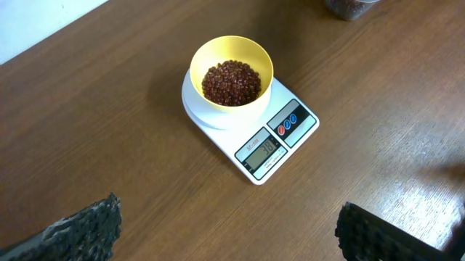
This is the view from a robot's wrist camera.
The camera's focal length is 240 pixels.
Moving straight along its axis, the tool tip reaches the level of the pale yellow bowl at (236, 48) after 323mm.
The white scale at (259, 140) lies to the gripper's right.
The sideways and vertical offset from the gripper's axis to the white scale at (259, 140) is 41mm to the right and 105mm down.
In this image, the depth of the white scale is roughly 371mm.
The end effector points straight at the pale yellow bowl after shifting 5mm to the right and 26mm up.
